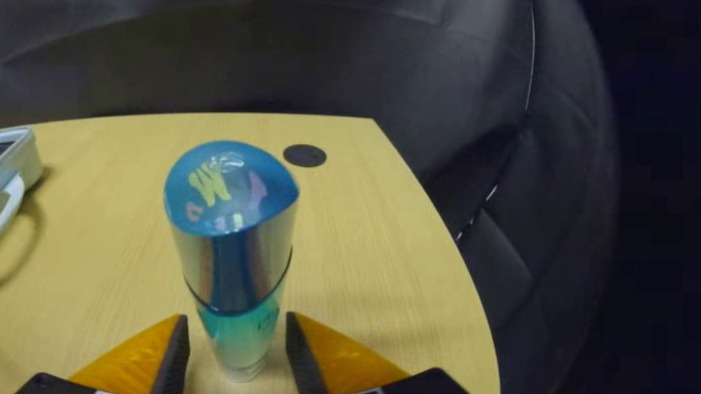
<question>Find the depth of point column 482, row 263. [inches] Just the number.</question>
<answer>31.2</answer>
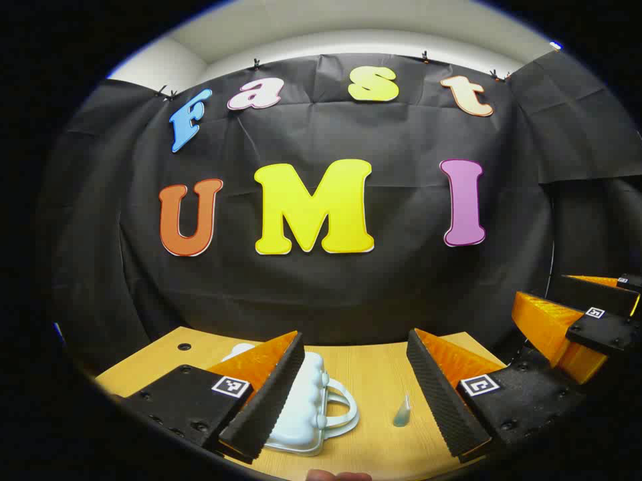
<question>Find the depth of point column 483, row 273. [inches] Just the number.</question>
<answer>20.9</answer>
